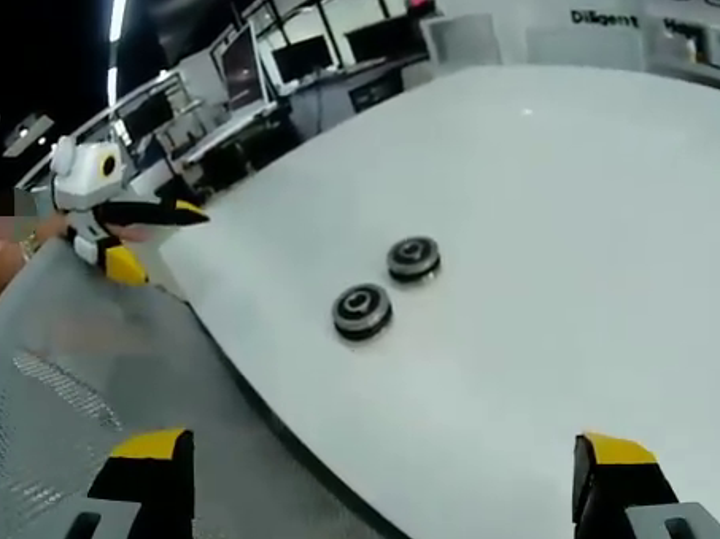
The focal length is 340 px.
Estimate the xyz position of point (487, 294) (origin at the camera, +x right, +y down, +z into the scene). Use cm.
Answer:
(8.9, 1.8, 22.4)

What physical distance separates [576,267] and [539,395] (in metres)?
0.109

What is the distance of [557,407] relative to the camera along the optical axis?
145 millimetres

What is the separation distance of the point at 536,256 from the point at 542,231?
3.5cm

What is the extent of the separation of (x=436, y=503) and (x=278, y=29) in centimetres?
504.1

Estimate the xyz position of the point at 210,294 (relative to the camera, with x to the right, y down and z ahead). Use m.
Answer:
(-0.170, 0.028, 0.355)

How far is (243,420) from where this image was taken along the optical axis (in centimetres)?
21.4

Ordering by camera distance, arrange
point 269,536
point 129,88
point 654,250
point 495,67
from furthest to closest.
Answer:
point 129,88
point 495,67
point 654,250
point 269,536

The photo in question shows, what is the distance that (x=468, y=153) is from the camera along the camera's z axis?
41.7 cm

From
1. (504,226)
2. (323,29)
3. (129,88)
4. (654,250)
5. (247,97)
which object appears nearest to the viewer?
(654,250)

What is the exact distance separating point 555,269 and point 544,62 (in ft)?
4.003

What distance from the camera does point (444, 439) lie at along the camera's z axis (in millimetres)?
158

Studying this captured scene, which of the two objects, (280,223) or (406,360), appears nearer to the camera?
(406,360)

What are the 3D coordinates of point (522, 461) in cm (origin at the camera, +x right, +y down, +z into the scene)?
(7.8, 9.5, 13.2)

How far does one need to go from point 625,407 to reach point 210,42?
5.761m

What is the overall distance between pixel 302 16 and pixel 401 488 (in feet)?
15.392

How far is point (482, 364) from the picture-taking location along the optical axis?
18.4 cm

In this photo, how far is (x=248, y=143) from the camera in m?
2.934

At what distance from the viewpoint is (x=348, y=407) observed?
0.194m

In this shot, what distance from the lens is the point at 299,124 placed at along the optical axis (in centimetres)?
240.2

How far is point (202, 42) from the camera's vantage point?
3.861m

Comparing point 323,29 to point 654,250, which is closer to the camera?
point 654,250

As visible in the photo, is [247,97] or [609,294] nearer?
[609,294]
